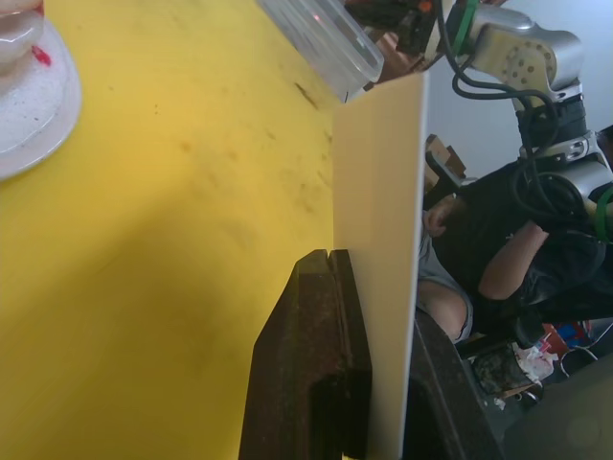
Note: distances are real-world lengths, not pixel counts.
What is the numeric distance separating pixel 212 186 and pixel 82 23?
99mm

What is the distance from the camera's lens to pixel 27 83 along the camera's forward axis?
120mm

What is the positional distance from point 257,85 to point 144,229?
183 millimetres

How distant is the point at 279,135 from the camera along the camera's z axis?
26.4 centimetres

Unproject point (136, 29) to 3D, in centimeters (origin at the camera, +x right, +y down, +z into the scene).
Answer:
(-9.7, -11.1, 20.8)

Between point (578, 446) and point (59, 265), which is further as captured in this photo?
point (578, 446)

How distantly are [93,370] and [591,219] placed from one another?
42.9 cm

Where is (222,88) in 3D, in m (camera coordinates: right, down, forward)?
(-0.056, -0.090, 0.244)

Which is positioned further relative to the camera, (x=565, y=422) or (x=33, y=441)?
(x=565, y=422)

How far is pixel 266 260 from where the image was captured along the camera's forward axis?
0.593 ft

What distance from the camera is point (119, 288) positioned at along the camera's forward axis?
119mm

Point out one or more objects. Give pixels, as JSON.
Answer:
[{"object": "person", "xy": [479, 259]}, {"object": "matchbox", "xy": [383, 230]}]

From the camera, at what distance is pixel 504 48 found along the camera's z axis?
0.36m

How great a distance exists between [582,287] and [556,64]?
851 millimetres

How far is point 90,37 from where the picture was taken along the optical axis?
17.7 cm

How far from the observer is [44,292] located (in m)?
0.10

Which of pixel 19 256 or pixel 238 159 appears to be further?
pixel 238 159

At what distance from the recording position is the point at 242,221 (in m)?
0.18
